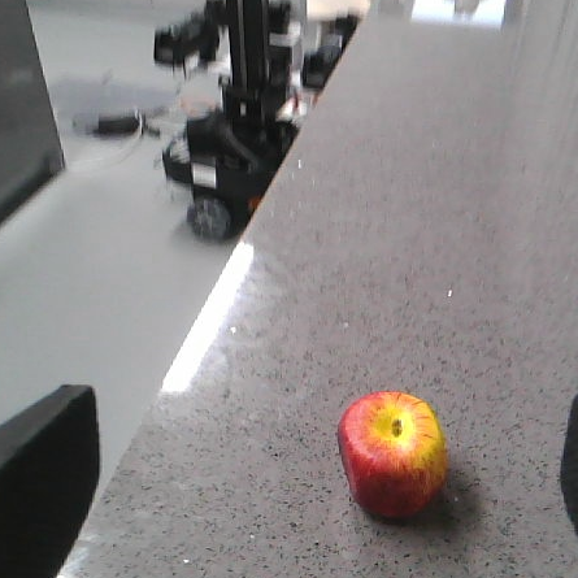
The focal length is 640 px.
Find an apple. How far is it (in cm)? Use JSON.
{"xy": [392, 440], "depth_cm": 39.2}
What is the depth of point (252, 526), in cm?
40.9
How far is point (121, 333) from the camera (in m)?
1.771
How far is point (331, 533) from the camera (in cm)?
40.8
